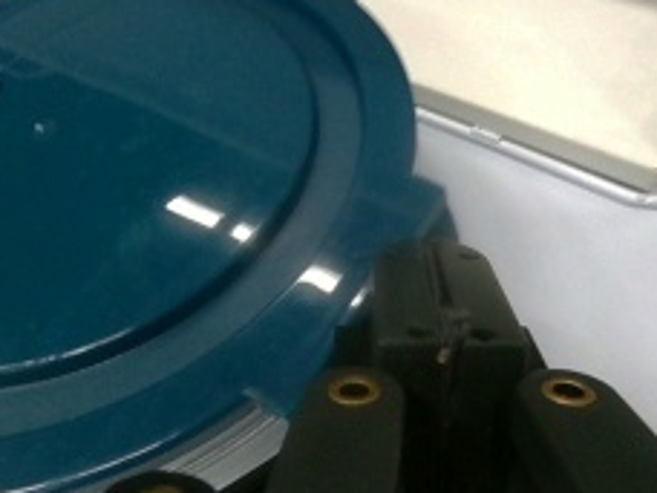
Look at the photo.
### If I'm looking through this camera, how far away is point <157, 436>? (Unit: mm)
Roughly 84 mm.

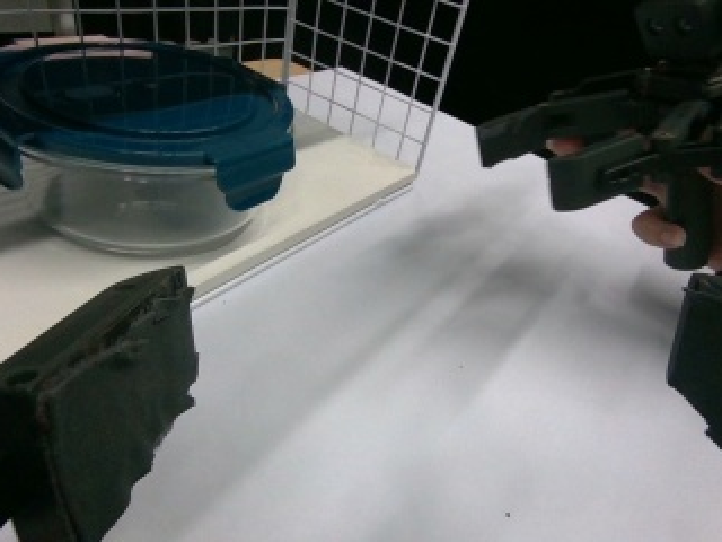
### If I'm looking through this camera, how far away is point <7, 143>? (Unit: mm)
Roughly 199 mm.

